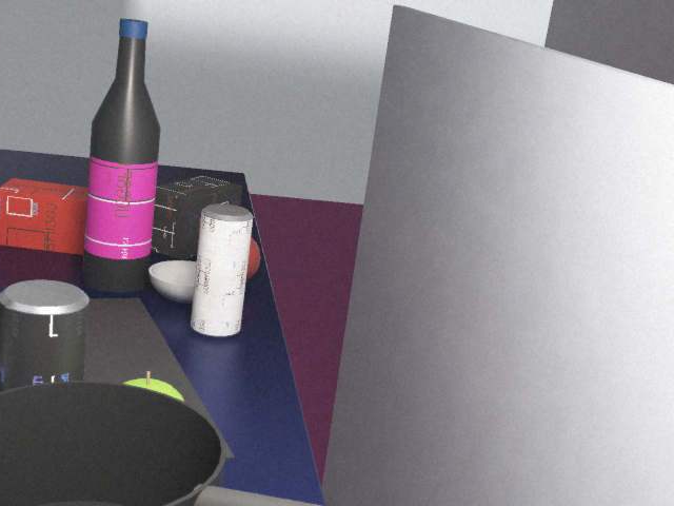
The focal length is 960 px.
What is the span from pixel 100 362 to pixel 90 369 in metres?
0.020

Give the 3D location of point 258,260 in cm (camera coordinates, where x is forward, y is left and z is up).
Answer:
(116.2, 9.5, -1.0)

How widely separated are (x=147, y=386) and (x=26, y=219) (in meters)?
0.532

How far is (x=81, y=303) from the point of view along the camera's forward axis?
0.719 m

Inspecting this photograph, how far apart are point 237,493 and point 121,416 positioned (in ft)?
0.513

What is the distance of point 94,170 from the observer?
1059mm

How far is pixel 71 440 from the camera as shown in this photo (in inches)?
26.04

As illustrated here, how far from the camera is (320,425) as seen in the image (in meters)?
2.887

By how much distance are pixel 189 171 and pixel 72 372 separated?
3.354 ft

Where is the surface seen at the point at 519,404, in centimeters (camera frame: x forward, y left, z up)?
(97.7, -18.6, -15.4)

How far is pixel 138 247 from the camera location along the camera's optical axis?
1.087 meters

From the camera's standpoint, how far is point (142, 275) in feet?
3.629

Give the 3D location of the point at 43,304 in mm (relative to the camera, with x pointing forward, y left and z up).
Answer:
(703, 216, -38)

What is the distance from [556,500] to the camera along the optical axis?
2.860ft

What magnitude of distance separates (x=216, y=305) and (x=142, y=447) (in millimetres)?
331

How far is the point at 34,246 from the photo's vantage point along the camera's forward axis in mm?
1192

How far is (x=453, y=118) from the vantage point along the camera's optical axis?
1.293m
